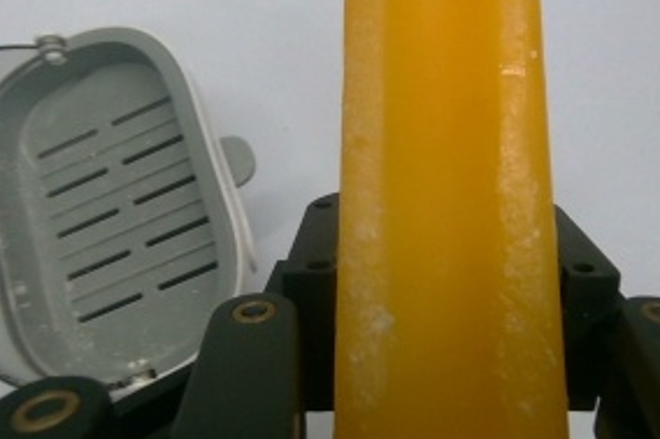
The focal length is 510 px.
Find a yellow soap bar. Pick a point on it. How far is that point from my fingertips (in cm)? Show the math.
Where the fingertips would meet: pixel (442, 255), depth ≈ 11.2 cm
Yellow soap bar: pixel (445, 256), depth ≈ 7.5 cm
Ahead = object depth - fingertip depth = 7.5 - 11.2 = -3.7 cm
Right of the fingertips ≈ -0.3 cm
Down from the fingertips ≈ 0.0 cm
Total distance = √(ahead² + right² + down²) = √((-3.7)² + (-0.3)² + 0.0²) = 3.7 cm
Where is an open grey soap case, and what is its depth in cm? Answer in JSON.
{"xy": [80, 205], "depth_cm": 18.1}
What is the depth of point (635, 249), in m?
0.24
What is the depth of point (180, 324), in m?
0.17
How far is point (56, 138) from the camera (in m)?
0.19
